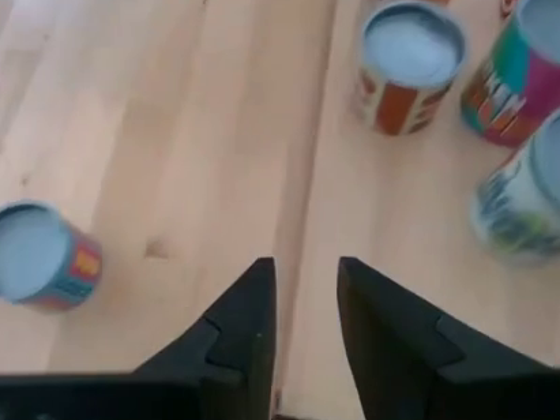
**Question:** In terms of depth, which comes first from the camera: the spot at pixel [181, 270] or the spot at pixel [226, 98]?
**Answer:** the spot at pixel [181, 270]

**Question:** is the spot at pixel [239, 344] closer than 3.9 cm to the camera
Reply YES or NO.
**Answer:** NO

**Question:** The spot at pixel [436, 149] is how far from the camera?
**Answer:** 29.4 cm

**Question:** Now find how far the spot at pixel [239, 344] is from the spot at pixel [188, 96].
**Answer:** 32.3 cm

**Question:** If I'm looking through this camera, how far away is the spot at pixel [259, 86]?
**Answer:** 36.0 cm

**Question:** What is the distance between the camera and the spot at pixel [188, 96]?
**Answer:** 35.7 cm

**Question:** Compute the norm of the vector from the spot at pixel [181, 270] to the spot at pixel [226, 98].
**Answer:** 14.6 cm

